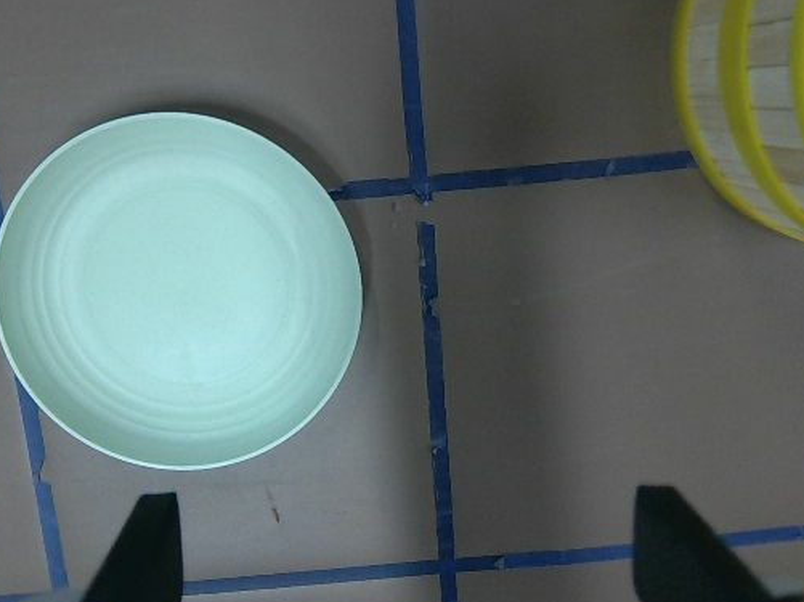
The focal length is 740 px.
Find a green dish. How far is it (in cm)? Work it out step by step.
Pixel: (177, 291)
Edge pixels: (10, 208), (343, 375)
Size in pixels = √((343 − 10)² + (375 − 208)²) = 373 px
Actual size ≈ 20.1 cm
Distance from the camera = focal length × actual size ÷ size in pixels = 740 × 20.1 ÷ 373 = 39.9 cm
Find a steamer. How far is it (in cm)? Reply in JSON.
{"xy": [774, 66], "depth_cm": 31.2}
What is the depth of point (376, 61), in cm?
40.9
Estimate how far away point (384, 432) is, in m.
0.450
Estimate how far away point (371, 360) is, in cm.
44.2
